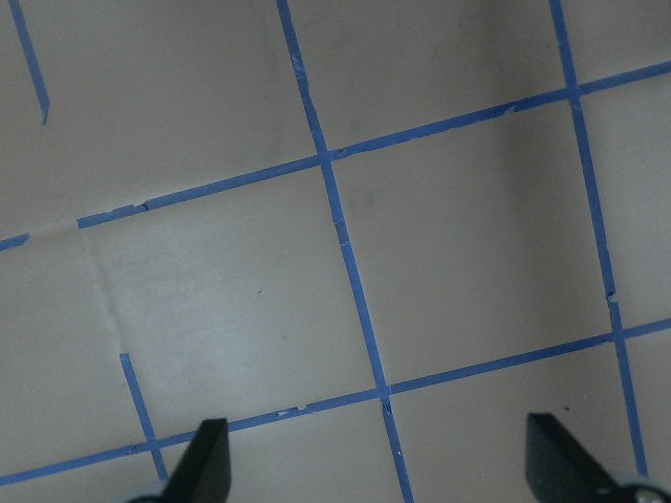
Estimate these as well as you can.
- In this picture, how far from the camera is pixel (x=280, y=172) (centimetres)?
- Looks like 47 centimetres.
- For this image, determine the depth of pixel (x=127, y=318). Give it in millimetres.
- 490 millimetres.
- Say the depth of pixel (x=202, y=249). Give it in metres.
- Pixel (x=202, y=249) sits about 0.48 metres away.
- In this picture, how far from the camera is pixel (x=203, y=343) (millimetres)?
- Its depth is about 491 millimetres.
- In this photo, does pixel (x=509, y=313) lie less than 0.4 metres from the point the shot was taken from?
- no
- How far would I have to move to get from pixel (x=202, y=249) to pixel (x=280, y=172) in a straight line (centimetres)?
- It comes to 11 centimetres.
